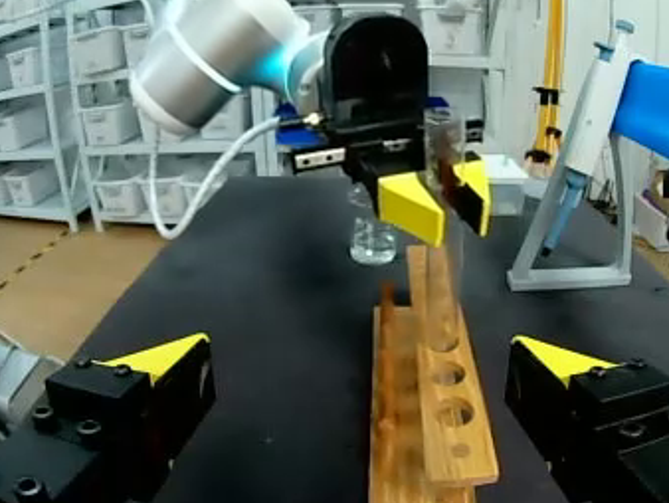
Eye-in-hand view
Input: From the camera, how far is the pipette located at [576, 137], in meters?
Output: It's 0.311 meters away.
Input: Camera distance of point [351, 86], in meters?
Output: Close to 0.254 meters.
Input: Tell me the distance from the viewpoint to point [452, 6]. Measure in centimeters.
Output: Depth: 151.6 centimeters.
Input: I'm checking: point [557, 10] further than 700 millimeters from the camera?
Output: Yep.
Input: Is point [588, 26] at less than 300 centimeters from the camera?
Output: Yep.
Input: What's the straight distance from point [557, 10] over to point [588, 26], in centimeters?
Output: It comes to 76.2 centimeters.
